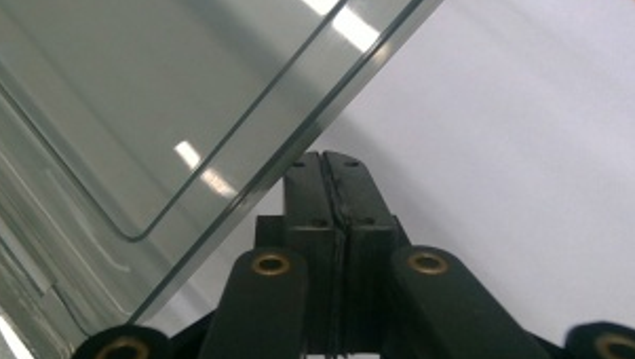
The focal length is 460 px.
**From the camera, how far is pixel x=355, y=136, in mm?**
Approx. 150 mm

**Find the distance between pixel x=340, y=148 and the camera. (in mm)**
Approx. 146 mm

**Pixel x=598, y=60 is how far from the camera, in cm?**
Approx. 16.8 cm

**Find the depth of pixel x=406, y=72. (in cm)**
Approx. 15.9 cm

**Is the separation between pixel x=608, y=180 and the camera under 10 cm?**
No

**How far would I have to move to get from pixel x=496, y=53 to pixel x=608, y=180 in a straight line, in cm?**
Approx. 5.5 cm

